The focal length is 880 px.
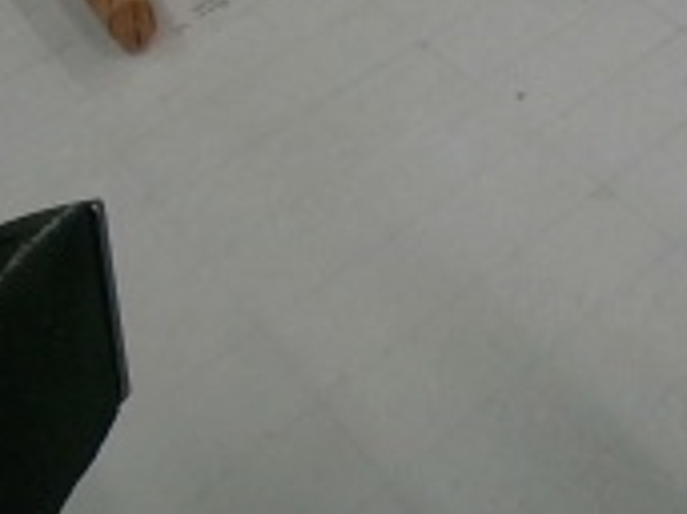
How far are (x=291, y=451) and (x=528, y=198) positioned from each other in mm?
67

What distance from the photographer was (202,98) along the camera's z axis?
0.202 metres

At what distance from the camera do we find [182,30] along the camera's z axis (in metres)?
0.217

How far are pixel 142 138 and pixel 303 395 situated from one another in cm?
7.5

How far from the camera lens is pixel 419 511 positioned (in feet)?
0.464

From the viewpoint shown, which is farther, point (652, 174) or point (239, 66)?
point (239, 66)

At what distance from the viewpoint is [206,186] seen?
18.6 centimetres

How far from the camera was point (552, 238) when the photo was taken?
0.166m

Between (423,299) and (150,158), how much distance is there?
70 mm

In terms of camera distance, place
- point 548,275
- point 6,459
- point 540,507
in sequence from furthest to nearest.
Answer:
point 548,275, point 540,507, point 6,459

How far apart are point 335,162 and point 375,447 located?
6.4cm

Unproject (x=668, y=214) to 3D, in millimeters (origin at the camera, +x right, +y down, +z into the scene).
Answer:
(64, -8, 165)

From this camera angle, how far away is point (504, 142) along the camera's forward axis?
182mm

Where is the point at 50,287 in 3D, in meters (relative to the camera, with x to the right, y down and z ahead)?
(-0.026, 0.003, 0.081)

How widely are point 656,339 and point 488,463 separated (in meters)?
0.038

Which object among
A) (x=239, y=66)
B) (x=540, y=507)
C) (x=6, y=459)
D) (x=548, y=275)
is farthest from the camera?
(x=239, y=66)

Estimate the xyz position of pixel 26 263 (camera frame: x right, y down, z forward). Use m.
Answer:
(-0.027, 0.000, 0.078)

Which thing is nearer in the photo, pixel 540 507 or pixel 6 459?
pixel 6 459

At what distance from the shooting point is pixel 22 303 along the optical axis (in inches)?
3.04

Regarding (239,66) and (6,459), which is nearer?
(6,459)

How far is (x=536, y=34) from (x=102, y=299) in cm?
13.9

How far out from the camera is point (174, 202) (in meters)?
0.185

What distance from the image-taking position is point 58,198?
0.624ft
